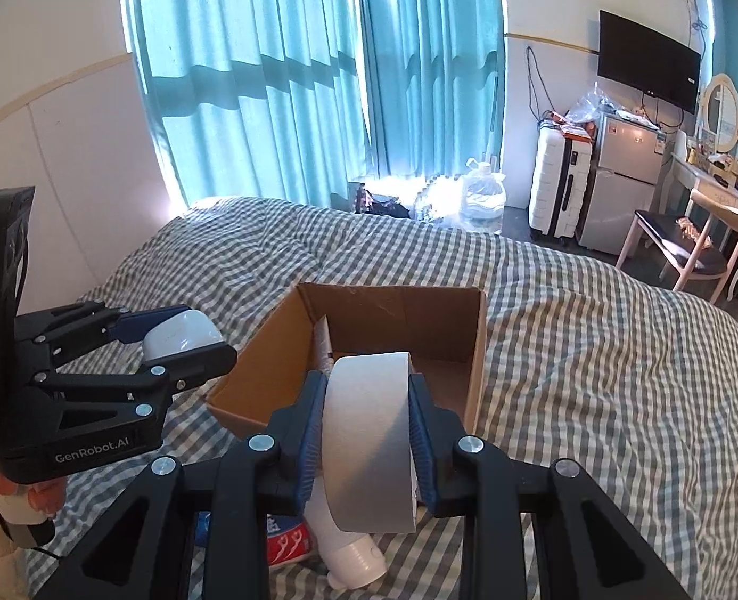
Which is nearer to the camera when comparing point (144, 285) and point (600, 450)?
point (600, 450)

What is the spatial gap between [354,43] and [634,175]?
72.24 inches

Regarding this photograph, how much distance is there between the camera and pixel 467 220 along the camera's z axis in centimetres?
157.6

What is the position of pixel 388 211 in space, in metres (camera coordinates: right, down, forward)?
(0.118, -0.521, 1.889)

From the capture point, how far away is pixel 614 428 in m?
0.272

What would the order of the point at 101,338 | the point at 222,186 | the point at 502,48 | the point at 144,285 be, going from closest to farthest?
the point at 101,338, the point at 144,285, the point at 222,186, the point at 502,48

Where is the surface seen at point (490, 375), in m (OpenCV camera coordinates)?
(0.143, 0.088, 0.361)

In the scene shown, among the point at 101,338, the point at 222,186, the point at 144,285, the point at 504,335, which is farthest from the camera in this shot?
the point at 222,186

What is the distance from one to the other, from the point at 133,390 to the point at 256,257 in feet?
1.611

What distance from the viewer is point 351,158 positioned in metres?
1.965

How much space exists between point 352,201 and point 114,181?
4.904 ft

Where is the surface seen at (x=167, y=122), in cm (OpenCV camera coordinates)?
(-64.2, -56.8, 79.4)

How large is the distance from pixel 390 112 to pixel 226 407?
222.1cm

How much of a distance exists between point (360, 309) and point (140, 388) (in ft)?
0.922

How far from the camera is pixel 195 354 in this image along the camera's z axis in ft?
0.475

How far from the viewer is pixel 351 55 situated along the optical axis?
164.6 centimetres

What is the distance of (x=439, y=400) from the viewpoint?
34.2 centimetres

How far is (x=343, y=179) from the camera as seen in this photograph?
1837 mm

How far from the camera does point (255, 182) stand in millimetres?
1248

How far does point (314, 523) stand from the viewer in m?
0.210

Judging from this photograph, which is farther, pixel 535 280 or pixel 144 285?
pixel 144 285

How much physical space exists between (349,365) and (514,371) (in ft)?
1.005

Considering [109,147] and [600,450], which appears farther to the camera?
[109,147]
